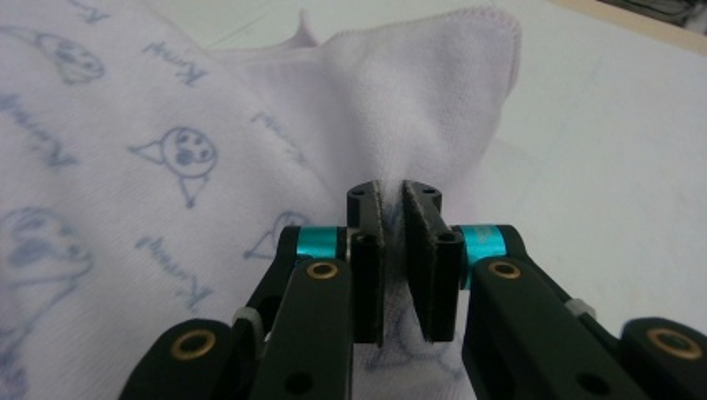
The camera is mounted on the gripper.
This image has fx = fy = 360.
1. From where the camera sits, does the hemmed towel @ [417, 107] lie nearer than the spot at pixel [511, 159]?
yes
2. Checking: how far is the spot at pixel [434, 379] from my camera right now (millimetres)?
116 millimetres
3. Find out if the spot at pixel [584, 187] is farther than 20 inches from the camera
no
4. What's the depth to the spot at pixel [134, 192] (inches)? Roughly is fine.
6 inches
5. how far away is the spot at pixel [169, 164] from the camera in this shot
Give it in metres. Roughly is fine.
0.16 metres
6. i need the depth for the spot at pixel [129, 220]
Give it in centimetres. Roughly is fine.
14 centimetres
